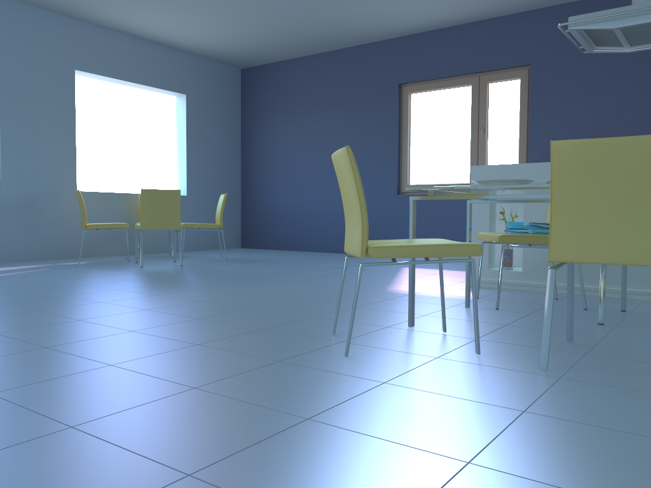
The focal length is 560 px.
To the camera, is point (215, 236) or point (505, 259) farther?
point (215, 236)

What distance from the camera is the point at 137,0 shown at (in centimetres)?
537

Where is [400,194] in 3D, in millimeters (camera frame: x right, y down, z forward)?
(866, -571, 6539)

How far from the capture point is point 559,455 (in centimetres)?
112

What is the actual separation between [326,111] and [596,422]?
612 cm

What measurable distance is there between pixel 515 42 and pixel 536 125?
867 millimetres

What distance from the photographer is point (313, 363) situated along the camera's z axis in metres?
1.80

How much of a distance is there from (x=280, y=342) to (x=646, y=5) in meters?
2.74

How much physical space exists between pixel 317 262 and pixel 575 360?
3.95 metres

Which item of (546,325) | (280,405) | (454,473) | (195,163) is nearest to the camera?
(454,473)

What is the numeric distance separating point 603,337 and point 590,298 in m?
1.13

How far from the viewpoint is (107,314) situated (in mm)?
2642

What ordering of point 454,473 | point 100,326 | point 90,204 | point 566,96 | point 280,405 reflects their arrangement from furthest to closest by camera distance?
point 90,204, point 566,96, point 100,326, point 280,405, point 454,473

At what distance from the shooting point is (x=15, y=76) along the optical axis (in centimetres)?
541

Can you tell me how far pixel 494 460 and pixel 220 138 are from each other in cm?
698

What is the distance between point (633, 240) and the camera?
5.26 feet

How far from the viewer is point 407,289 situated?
142 inches

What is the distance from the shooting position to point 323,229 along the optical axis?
7.12 m

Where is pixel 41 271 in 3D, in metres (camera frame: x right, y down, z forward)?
(-2.32, 0.23, 4.59)

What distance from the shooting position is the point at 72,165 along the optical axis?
19.4ft

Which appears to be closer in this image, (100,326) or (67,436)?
(67,436)

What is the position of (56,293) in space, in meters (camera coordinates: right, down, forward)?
(-1.58, 0.29, 3.32)

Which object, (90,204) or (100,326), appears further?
(90,204)
